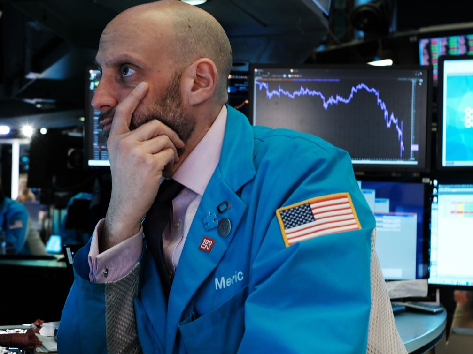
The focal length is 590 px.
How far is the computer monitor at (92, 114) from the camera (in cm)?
214.6
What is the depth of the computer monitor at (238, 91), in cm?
219.9
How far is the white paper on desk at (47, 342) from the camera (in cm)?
144.2
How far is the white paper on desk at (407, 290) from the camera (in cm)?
193.4
